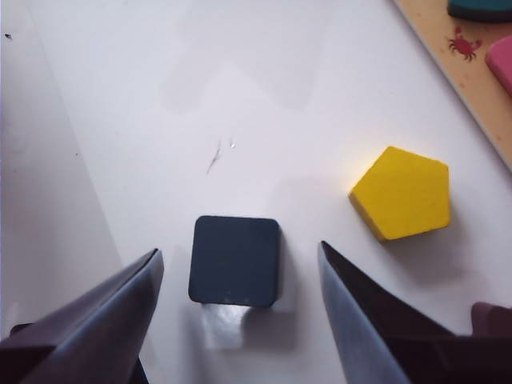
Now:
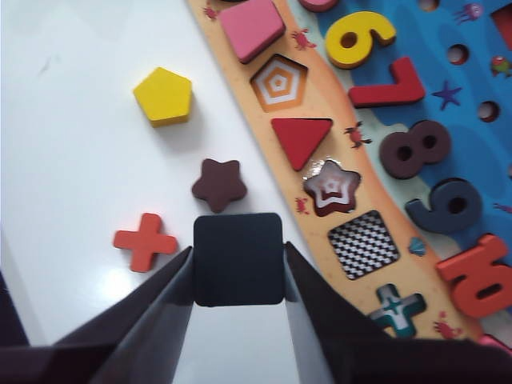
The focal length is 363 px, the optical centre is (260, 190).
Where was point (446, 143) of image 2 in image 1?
out of view
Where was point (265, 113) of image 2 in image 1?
out of view
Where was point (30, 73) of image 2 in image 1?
[195, 167]
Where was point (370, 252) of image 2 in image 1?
out of view
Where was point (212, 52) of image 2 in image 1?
[473, 111]
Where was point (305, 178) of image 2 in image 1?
out of view
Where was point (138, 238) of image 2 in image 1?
out of view
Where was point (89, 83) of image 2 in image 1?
[274, 175]
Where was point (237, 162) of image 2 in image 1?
out of view
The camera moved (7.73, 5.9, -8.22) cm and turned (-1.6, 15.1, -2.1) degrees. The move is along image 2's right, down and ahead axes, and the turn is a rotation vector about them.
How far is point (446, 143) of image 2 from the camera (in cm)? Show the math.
Same point in image 1: out of view, so can't triangulate
Depth by eye ~ 21.4 cm
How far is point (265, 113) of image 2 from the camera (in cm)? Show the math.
Same point in image 1: out of view, so can't triangulate
Depth by eye ~ 23.3 cm
